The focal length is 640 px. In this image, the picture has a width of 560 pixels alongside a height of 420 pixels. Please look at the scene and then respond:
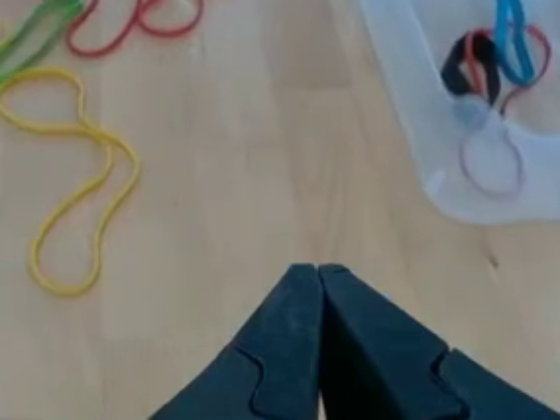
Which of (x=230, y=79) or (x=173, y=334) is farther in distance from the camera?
(x=230, y=79)

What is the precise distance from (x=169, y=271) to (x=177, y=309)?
0.02 meters

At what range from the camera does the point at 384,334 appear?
0.08 metres

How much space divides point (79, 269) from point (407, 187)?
166mm

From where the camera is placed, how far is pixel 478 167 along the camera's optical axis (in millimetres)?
294

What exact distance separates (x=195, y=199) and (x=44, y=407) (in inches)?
4.50

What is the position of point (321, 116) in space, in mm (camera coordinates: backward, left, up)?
(-345, -21, 51)

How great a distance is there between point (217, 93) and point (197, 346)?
0.14 m

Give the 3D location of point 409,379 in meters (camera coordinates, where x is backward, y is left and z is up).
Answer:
(-0.068, -0.013, -0.018)

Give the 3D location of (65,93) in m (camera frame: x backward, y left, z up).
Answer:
(-0.326, 0.113, 0.062)

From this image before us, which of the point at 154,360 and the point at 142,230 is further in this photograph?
the point at 142,230

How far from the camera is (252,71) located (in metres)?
0.35

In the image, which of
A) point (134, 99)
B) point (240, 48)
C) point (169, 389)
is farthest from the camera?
point (240, 48)

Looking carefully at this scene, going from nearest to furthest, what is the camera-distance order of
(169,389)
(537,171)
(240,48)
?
(169,389)
(537,171)
(240,48)

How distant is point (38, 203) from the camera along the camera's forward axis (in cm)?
29.0

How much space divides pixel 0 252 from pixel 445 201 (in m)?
0.21

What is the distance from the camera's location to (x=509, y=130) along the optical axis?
255 mm

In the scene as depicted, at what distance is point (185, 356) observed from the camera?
0.27m

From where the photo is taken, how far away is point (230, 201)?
1.011ft

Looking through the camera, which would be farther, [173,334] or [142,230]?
[142,230]

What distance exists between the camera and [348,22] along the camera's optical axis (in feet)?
1.27

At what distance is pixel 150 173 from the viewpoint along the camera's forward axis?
309 mm
